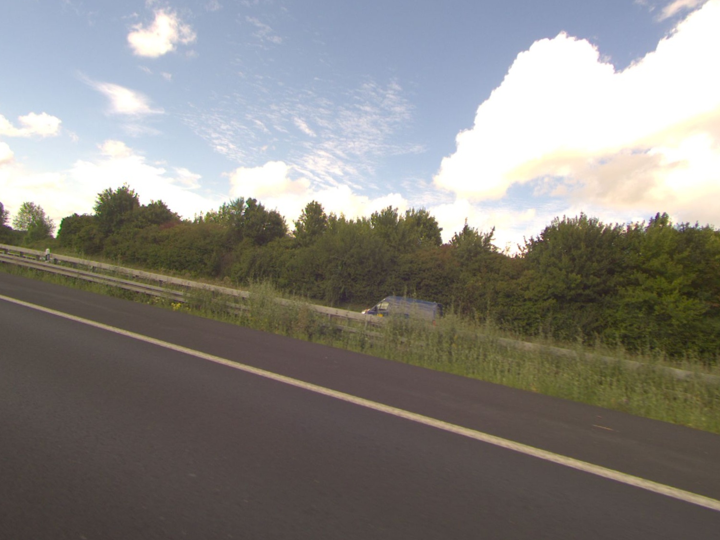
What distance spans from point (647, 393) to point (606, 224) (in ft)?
120

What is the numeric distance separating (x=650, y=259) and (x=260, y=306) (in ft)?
127

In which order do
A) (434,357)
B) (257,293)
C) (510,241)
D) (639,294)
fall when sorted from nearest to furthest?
(434,357)
(257,293)
(639,294)
(510,241)

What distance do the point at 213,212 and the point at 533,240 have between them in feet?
145

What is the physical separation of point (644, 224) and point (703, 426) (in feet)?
119

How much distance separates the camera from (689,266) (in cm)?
4136

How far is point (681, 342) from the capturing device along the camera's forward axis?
35275 mm

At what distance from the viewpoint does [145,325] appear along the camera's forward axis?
33.5ft

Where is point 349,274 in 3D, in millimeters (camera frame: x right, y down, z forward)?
(-959, 422, 46938)

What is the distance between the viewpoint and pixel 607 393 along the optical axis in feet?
28.3

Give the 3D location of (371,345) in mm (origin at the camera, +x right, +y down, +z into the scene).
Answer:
(284, 1842, 12007)

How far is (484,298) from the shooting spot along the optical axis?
40.9m

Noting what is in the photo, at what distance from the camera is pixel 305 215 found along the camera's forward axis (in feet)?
173

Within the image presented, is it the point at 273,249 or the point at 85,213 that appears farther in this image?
the point at 85,213

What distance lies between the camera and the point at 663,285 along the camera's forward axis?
35.9 m

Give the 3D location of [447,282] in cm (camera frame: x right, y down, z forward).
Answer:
(783, 108, 4232)

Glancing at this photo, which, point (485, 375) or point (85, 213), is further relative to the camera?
point (85, 213)

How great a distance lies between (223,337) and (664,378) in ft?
29.0

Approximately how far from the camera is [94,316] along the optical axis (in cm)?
1051

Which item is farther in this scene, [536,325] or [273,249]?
[273,249]

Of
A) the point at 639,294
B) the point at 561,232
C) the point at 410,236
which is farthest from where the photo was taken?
the point at 410,236

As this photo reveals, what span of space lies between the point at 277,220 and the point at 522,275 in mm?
27537

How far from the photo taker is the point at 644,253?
3754 centimetres
